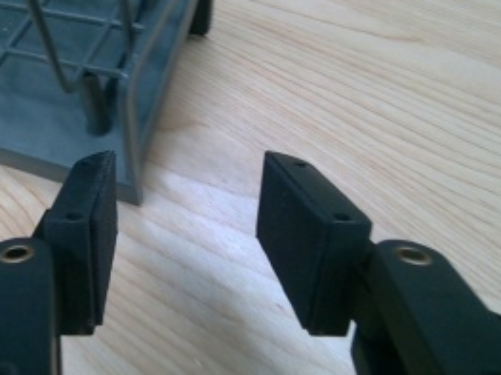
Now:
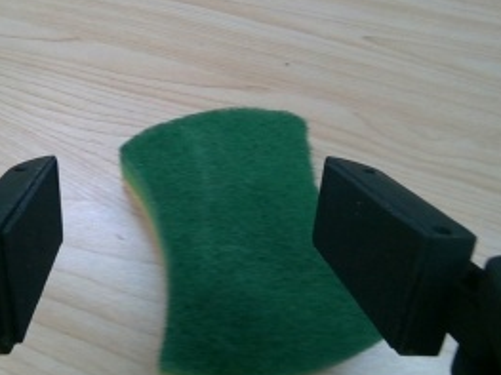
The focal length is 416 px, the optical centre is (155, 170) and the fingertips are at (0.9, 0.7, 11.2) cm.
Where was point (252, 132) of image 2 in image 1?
out of view
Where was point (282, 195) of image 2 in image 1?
out of view
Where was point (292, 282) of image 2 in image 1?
out of view
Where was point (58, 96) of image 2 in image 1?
[406, 119]
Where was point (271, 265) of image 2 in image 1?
out of view
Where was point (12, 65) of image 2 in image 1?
[334, 63]
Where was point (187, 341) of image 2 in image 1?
out of view
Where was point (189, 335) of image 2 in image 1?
out of view
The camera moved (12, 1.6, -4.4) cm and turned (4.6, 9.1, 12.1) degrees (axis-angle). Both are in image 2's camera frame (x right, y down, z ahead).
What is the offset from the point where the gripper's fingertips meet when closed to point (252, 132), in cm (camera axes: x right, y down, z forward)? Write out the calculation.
Same point in image 1: out of view, so can't triangulate
Depth ≈ 16.5 cm
Right of the camera = (x - centre x) * depth / focal length = (252 - 155) * 16.5 / 416 = 3.8 cm
Down from the camera = (y - centre y) * depth / focal length = (132 - 170) * 16.5 / 416 = -1.5 cm
From the fingertips = (right, down, depth) - fingertips = (3.8, -1.5, 16.5) - (0.9, 0.7, 11.2) = (2.9, -2.2, 5.3) cm
Would the fingertips close on that exact spot? no
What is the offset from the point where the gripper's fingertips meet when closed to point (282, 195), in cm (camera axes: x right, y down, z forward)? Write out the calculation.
Same point in image 1: out of view, so can't triangulate
Depth ≈ 14.7 cm
Right of the camera = (x - centre x) * depth / focal length = (282 - 155) * 14.7 / 416 = 4.5 cm
Down from the camera = (y - centre y) * depth / focal length = (195 - 170) * 14.7 / 416 = 0.9 cm
From the fingertips = (right, down, depth) - fingertips = (4.5, 0.9, 14.7) - (0.9, 0.7, 11.2) = (3.6, 0.2, 3.5) cm
Would the fingertips close on that exact spot? no
